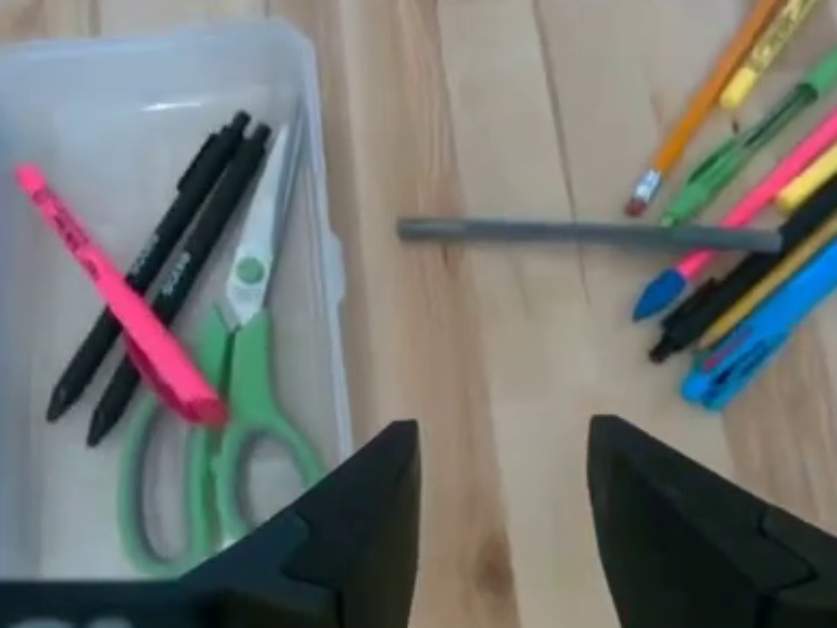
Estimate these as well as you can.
Trimming one side off the image so that the green-handled scissors is cut out, which side goes, the left or right?
Answer: left
Suppose this picture is shown in a mirrored, selfie-style preview. Does the pink pen near x=167, y=367 appear on the left or right side of the grey pen near x=438, y=229?
Answer: right
Facing the same way as the lens, would the green-handled scissors be off to your right or left?
Answer: left
If this photo were rotated 90 degrees counterclockwise, would the pink pen near x=167, y=367 be above or below the grey pen near x=438, y=229?
Answer: below
